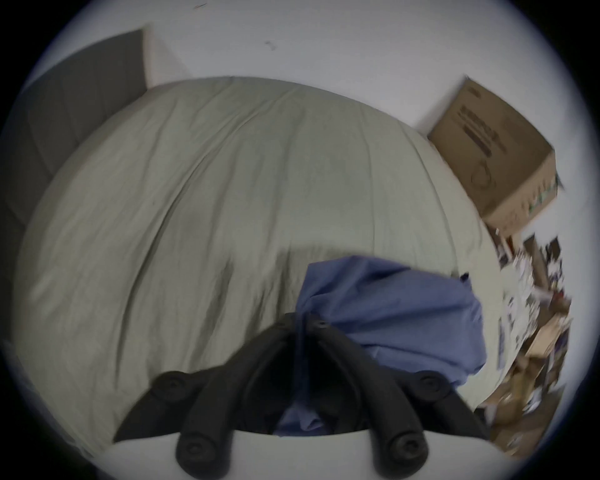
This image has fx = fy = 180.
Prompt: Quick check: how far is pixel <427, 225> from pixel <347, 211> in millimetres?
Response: 180

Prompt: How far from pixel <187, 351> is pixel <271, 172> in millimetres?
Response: 228

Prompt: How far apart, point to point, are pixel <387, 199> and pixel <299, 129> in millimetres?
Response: 217

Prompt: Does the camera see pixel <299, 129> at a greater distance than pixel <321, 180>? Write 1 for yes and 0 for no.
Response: 1

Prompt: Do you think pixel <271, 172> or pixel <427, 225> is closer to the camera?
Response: pixel <271, 172>

